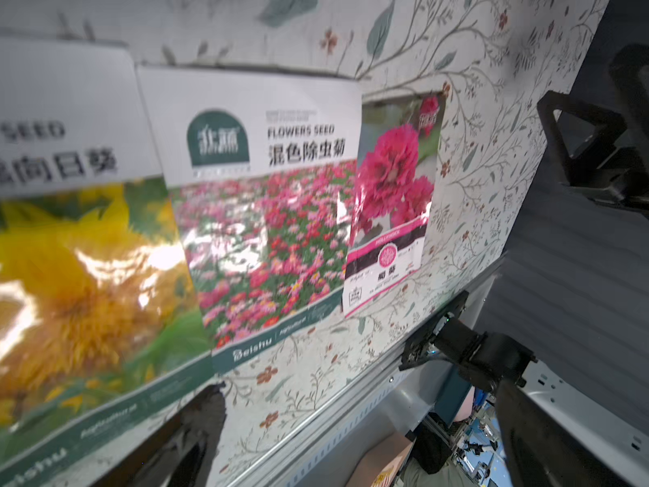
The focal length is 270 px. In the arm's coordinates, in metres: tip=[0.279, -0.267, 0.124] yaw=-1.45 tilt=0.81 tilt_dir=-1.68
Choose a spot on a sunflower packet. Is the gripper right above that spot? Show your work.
Sunflower packet: at (88, 339)
Where the gripper would land: (223, 259)
Offset right in the picture ≈ -0.063 m
Offset up in the picture ≈ -0.007 m
Picture right, in the arm's axes = (cos(yaw), sin(yaw)) = (cos(-1.45), sin(-1.45)) = (0.121, -0.993)
Picture up, in the arm's axes = (-sin(yaw), cos(yaw)) = (0.993, 0.121)
Move = offset right × picture right + offset up × picture up = -0.063 × (0.121, -0.993) + (-0.007) × (0.993, 0.121) = (-0.015, 0.062) m
Target = tip + move = (0.279, -0.267) + (-0.015, 0.062) = (0.264, -0.205) m
Length of the move = √((-0.015)² + 0.062²) = 0.064 m
Lined up (within 0.02 m)? 0.064 ≥ 0.02, so no
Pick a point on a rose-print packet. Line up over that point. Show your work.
Rose-print packet: at (402, 122)
Where the gripper would land: (223, 259)
Offset right in the picture ≈ 0.142 m
Offset up in the picture ≈ 0.044 m
Picture right, in the arm's axes = (cos(yaw), sin(yaw)) = (cos(-1.45), sin(-1.45)) = (0.121, -0.993)
Picture up, in the arm's axes = (-sin(yaw), cos(yaw)) = (0.993, 0.121)
Move = offset right × picture right + offset up × picture up = 0.142 × (0.121, -0.993) + 0.044 × (0.993, 0.121) = (0.061, -0.136) m
Target = tip + move = (0.279, -0.267) + (0.061, -0.136) = (0.340, -0.403) m
Length of the move = √(0.061² + (-0.136)²) = 0.149 m
Already lined up (within 0.02 m)? 0.149 ≥ 0.02, so no
